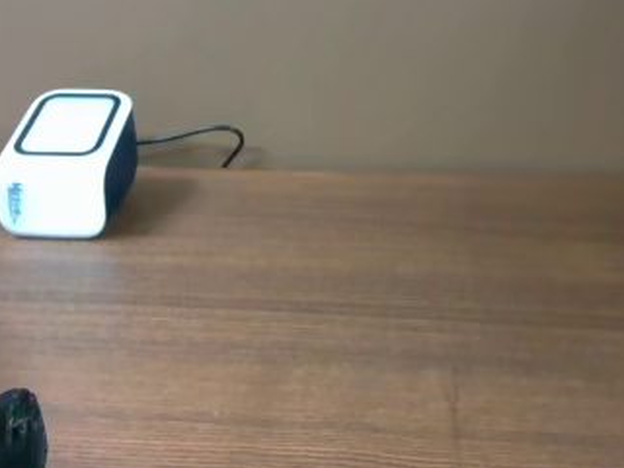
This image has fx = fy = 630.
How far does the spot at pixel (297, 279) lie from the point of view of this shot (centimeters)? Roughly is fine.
46 cm.
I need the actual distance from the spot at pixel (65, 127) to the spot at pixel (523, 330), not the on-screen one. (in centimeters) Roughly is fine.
39 cm.
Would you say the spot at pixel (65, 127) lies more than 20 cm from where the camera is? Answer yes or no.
Yes.
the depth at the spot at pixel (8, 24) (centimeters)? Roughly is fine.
60 cm.
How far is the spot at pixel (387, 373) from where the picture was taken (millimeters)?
375 mm.
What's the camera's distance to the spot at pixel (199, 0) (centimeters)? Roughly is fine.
57 cm.
